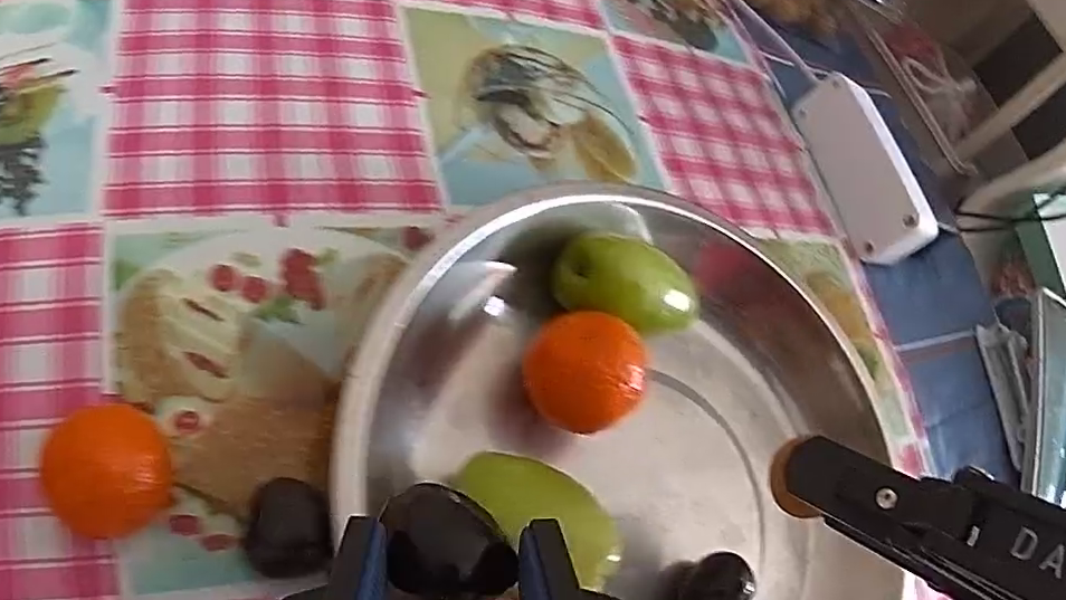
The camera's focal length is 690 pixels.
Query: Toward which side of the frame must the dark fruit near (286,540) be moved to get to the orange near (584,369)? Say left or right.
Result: right
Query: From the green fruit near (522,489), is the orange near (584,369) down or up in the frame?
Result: up
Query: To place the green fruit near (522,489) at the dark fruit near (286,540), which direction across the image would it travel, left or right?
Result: left
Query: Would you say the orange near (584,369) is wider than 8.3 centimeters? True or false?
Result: False
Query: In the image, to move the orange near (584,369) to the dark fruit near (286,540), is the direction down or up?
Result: down
